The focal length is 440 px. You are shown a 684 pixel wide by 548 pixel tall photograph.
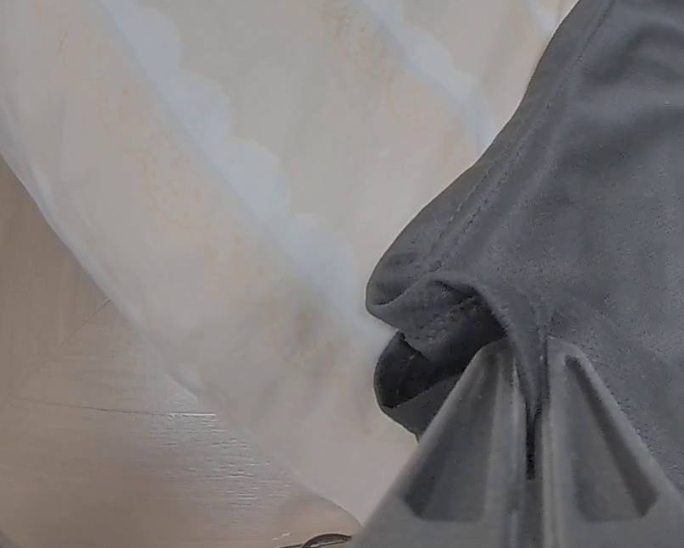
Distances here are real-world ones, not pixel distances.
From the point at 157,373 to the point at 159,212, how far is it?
0.053 metres

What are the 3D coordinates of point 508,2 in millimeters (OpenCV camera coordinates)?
(67, -118, 159)

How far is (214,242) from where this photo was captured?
0.446 ft

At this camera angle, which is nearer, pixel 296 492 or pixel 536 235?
pixel 536 235

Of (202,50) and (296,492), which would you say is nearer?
(202,50)

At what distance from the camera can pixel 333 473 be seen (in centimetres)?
15.0

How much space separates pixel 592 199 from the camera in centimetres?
14.4

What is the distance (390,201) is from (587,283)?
0.074 m

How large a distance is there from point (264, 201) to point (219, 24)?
0.200 ft

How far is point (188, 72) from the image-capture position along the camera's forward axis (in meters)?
0.134

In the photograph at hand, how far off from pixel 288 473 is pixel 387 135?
0.118 m

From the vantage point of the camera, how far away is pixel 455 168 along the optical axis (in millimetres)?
143

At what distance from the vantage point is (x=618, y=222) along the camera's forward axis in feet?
0.476

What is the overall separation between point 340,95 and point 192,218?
5.9cm

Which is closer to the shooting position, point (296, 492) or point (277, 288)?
point (277, 288)

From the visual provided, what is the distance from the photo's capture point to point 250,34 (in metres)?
0.138

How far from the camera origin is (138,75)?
13.3cm

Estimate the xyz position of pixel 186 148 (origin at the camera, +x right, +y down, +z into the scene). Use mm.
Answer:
(-48, -34, 134)

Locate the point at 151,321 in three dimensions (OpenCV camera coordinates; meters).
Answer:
(-0.061, 0.017, 0.151)

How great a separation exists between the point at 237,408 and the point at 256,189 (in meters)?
0.069

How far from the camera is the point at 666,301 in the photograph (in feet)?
0.466
